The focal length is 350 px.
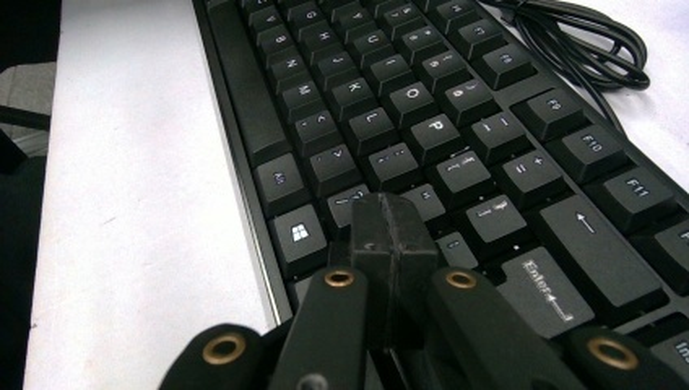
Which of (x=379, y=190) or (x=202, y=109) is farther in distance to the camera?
(x=202, y=109)

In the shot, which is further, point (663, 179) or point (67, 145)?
point (67, 145)

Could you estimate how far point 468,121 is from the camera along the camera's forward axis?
0.427ft

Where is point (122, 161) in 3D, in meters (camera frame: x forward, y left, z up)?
(0.168, 0.106, 0.016)

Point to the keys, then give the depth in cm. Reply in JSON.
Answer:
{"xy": [423, 147], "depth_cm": 12.4}

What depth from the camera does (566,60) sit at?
5.99 inches

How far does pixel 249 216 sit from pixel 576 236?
105 mm

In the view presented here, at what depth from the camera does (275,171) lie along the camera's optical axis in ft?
0.43

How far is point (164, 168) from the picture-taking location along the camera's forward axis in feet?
0.53

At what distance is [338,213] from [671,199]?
0.10 meters

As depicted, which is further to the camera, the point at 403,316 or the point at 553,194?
the point at 553,194

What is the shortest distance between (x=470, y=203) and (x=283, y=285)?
0.214 feet

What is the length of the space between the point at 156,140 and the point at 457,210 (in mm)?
144

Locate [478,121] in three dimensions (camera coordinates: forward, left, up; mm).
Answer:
(130, -50, 27)

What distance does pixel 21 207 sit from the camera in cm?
24.6

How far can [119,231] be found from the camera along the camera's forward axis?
14.8 centimetres

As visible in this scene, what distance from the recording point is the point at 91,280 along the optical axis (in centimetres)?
13.8

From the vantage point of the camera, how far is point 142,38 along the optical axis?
21.7 centimetres
